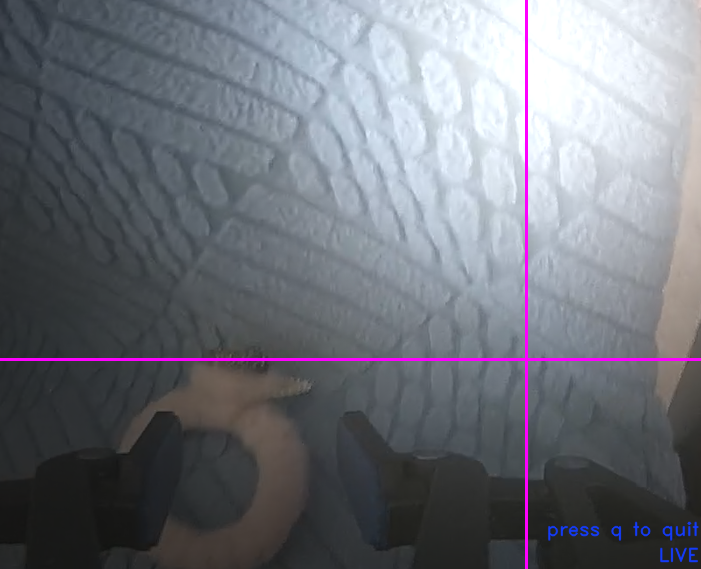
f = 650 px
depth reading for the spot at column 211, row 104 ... 13.7 cm
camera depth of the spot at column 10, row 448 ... 20.0 cm
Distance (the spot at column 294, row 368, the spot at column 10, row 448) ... 10.6 cm
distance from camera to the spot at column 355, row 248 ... 15.9 cm
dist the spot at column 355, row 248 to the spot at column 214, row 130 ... 4.4 cm
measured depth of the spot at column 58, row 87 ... 14.1 cm
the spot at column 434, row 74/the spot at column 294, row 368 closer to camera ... the spot at column 434, row 74
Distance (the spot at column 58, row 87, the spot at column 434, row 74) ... 9.0 cm
